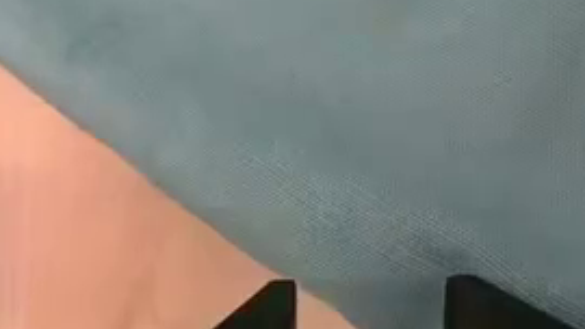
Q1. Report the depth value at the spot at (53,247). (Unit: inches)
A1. It's about 7.4 inches away.

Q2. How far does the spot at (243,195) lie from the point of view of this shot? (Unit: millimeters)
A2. Estimated at 156 millimeters.

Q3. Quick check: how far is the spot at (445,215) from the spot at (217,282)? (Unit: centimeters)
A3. The distance is about 5.7 centimeters.

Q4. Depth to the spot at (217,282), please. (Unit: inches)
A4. Looks like 6.3 inches.

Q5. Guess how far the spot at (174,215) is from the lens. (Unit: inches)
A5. 6.6 inches, roughly.

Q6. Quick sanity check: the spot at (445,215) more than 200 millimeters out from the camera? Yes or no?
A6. no

